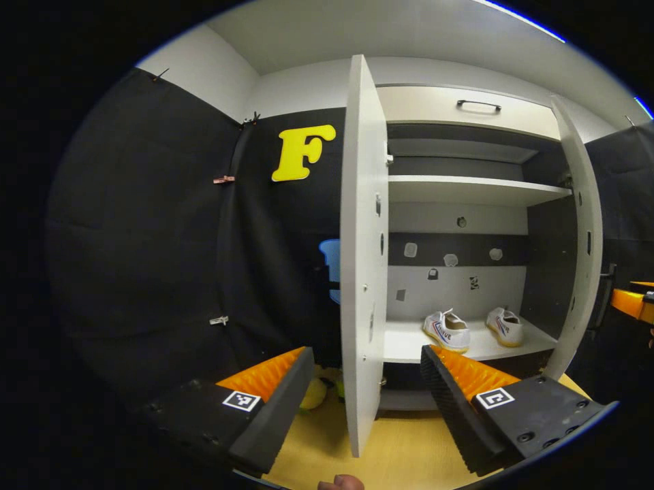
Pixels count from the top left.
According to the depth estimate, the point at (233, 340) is 87cm from the camera.
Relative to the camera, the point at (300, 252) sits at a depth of 93cm.
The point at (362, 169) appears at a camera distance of 20cm.
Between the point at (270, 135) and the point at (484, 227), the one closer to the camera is the point at (484, 227).
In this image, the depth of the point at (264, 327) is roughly 92cm.
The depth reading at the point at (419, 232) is 63cm.
